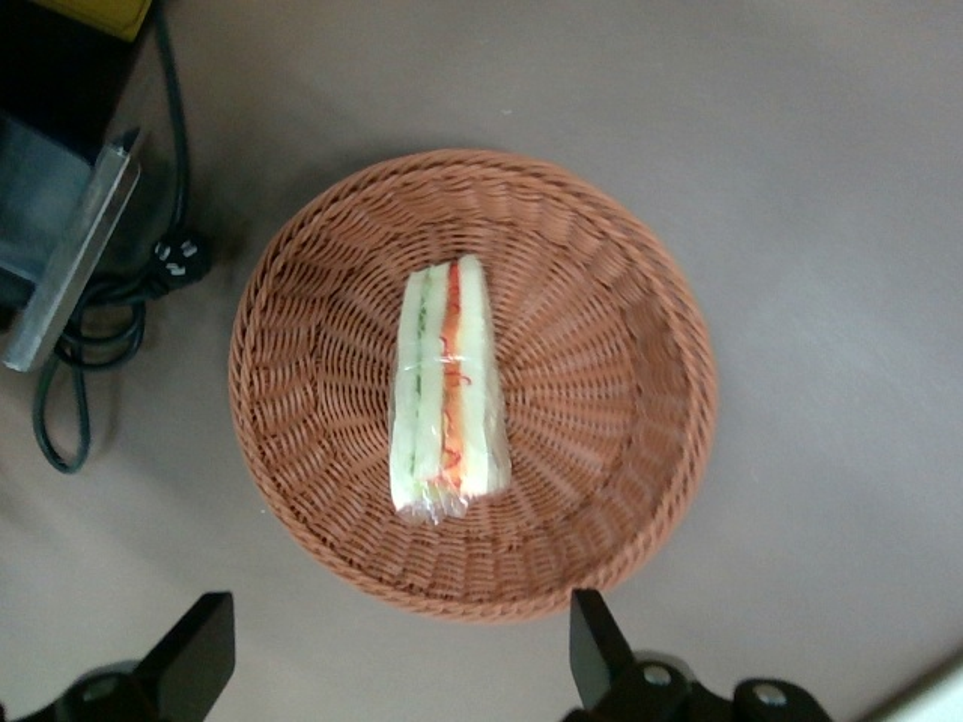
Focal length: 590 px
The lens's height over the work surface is 381 millimeters.
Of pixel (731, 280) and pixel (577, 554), pixel (577, 554) is higher.
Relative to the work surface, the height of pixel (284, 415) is 33 millimeters.
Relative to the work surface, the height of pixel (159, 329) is 0 millimeters.
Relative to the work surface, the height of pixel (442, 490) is 130 millimeters.
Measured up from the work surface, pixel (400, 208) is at 34 millimeters.
